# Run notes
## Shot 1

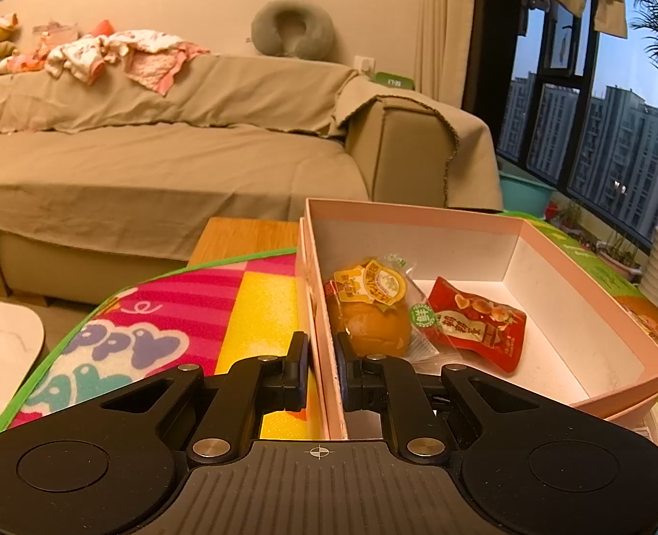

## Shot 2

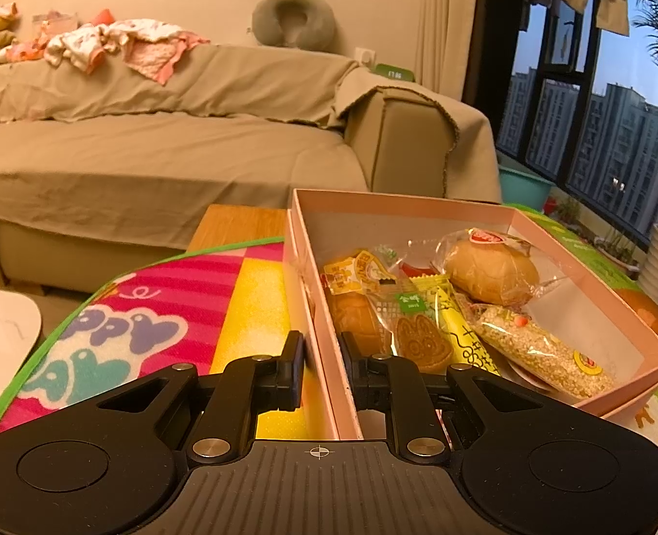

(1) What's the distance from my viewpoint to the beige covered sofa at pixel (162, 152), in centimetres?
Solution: 77 cm.
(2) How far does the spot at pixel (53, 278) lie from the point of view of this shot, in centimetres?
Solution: 82 cm.
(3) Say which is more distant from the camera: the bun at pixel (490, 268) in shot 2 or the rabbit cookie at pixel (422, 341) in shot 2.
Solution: The bun.
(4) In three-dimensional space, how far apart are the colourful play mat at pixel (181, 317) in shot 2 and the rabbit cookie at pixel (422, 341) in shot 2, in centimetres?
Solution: 14 cm.
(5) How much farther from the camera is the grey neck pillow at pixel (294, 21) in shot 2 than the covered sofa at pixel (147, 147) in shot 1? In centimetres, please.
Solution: 34 cm.
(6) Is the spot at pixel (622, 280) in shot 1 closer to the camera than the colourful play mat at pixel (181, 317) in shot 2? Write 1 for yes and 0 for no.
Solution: 0
